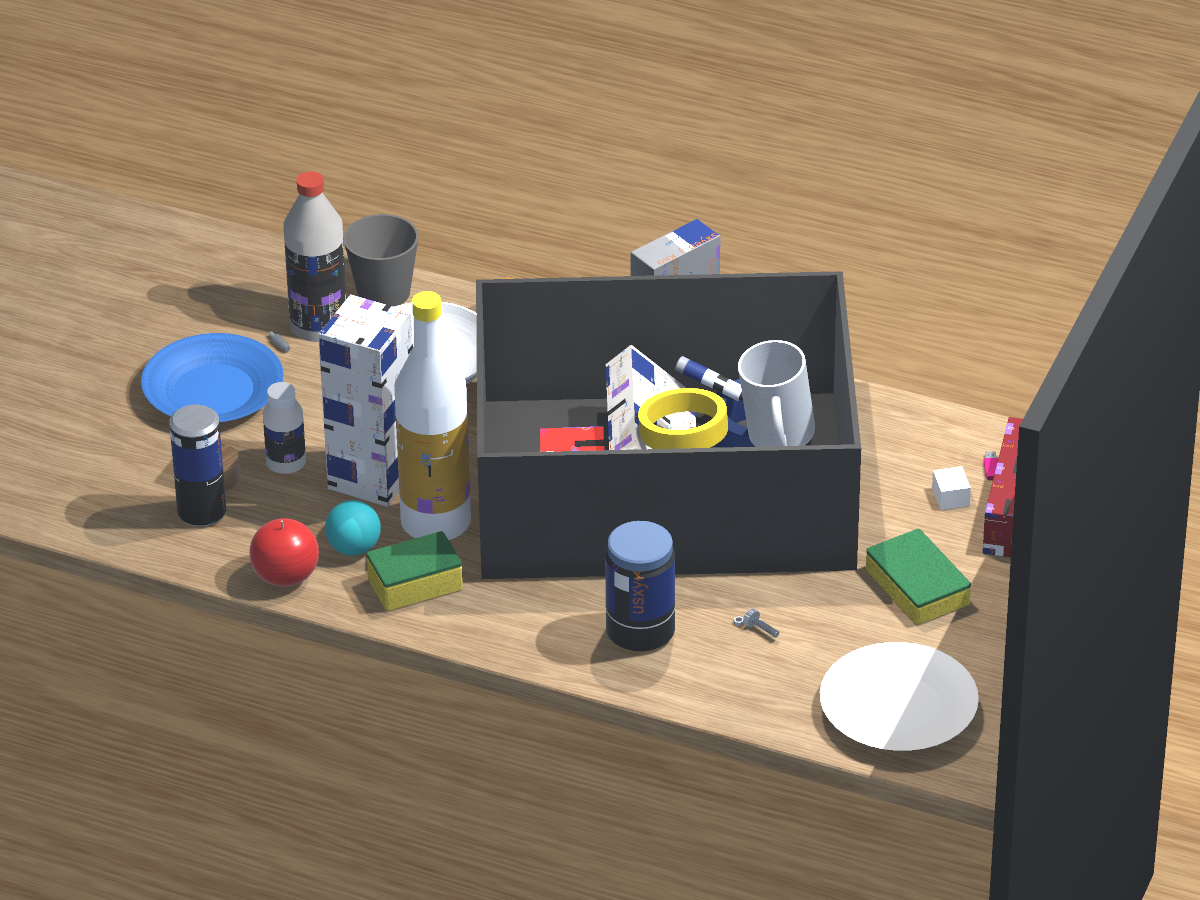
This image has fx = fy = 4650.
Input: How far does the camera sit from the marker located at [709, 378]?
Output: about 5.09 m
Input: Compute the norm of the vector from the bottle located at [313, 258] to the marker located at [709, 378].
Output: about 0.47 m
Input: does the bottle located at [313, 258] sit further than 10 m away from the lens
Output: no
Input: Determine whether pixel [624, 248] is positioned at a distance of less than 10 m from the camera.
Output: yes
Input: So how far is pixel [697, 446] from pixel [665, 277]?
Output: about 0.23 m
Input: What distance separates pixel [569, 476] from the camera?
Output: about 4.86 m
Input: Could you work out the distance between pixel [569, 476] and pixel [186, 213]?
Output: about 0.80 m
